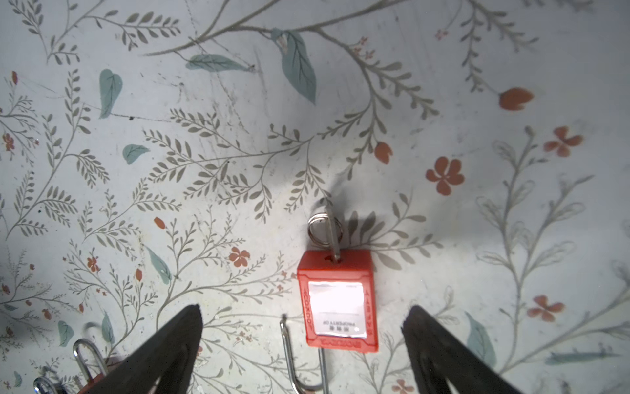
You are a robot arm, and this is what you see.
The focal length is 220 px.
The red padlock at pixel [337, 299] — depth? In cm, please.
11.2 cm

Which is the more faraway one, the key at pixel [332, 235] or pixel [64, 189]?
pixel [64, 189]

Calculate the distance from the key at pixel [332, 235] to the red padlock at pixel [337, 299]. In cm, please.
3.0 cm

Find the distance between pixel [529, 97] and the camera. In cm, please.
9.5 cm

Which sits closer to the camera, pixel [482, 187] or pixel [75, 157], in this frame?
pixel [482, 187]

